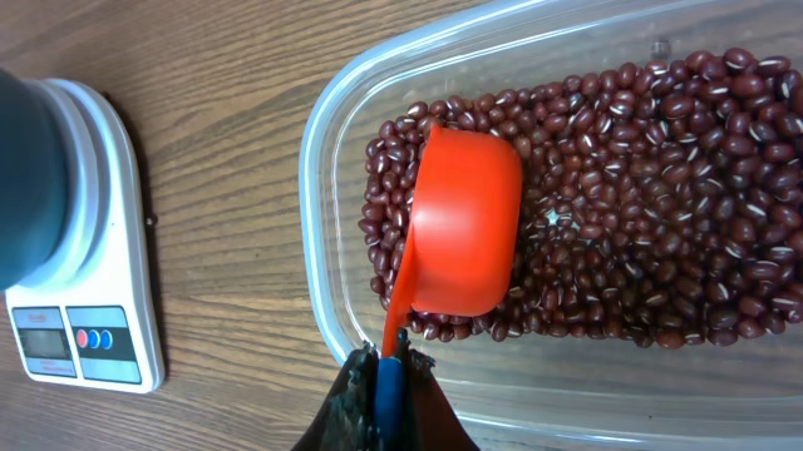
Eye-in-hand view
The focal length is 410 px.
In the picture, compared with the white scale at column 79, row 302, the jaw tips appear lower.
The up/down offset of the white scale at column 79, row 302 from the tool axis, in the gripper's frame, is 9.5 centimetres down.
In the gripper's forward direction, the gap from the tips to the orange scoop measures 3.7 centimetres.
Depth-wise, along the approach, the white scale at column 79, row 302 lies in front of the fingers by 15.9 centimetres.
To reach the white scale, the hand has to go left.
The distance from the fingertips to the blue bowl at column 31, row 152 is 25.0 centimetres.
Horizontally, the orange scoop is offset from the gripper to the right.
